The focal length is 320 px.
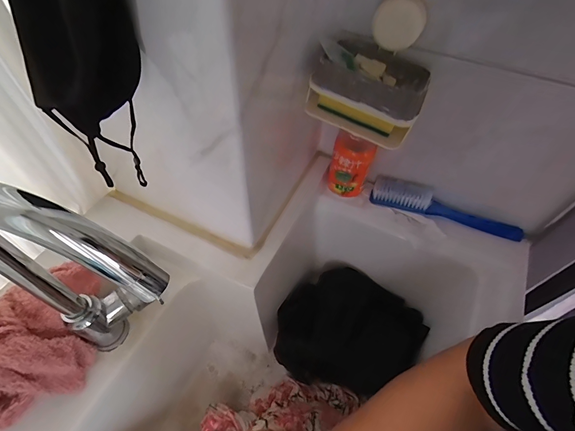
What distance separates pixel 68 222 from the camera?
0.551 ft

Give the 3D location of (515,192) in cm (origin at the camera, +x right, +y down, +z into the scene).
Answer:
(33.1, -3.4, 47.7)

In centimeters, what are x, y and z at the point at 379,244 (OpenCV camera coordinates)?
(15.7, 4.9, 55.7)

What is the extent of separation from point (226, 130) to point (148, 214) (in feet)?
0.880

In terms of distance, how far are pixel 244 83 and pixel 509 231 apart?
1.558ft

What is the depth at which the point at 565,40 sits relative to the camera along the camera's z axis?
39.8cm

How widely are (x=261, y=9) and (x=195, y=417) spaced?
559 mm

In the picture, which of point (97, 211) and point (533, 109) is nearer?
point (533, 109)

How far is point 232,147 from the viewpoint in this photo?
311 millimetres

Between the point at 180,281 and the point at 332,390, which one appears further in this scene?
the point at 332,390

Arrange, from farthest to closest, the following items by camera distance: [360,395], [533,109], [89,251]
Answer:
1. [360,395]
2. [533,109]
3. [89,251]

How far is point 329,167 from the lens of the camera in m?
0.541

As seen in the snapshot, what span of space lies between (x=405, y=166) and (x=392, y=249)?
139 millimetres

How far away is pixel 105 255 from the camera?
6.89 inches

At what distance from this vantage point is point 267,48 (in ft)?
0.894

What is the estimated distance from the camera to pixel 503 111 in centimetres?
40.4

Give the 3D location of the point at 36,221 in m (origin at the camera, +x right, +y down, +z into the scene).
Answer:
(-0.129, 0.003, 0.163)

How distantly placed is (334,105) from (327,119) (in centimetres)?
2.2

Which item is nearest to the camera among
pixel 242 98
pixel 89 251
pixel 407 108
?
pixel 89 251

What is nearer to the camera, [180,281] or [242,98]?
[242,98]

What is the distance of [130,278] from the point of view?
18.4cm

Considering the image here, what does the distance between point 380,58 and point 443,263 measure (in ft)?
1.047

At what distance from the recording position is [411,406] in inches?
12.98
